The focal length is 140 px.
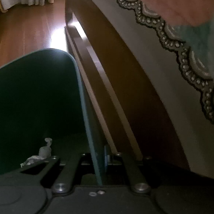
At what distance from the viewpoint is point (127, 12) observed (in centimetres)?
19.4

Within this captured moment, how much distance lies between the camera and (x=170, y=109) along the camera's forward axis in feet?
0.64

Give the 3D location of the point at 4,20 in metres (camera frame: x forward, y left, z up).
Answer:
(0.594, 0.679, 0.611)

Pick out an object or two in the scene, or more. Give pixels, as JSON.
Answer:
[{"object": "dark green bin", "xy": [12, 100]}]

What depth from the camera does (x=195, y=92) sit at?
5.56 inches

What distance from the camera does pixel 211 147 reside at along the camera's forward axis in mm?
136

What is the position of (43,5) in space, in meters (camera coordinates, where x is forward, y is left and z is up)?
(0.733, 0.460, 0.779)

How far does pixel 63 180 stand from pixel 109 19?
0.31 m

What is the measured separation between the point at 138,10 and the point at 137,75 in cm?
11.9

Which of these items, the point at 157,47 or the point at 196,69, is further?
the point at 157,47

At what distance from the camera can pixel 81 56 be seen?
0.51m

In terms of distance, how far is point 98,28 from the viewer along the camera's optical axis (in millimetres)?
328

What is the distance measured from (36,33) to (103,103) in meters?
0.54

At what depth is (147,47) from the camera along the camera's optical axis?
0.19 metres

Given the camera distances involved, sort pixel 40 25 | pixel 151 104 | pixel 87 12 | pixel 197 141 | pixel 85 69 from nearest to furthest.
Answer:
pixel 197 141 < pixel 151 104 < pixel 87 12 < pixel 85 69 < pixel 40 25

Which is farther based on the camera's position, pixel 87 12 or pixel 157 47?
pixel 87 12

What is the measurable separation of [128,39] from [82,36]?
0.41m

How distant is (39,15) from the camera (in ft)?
2.16
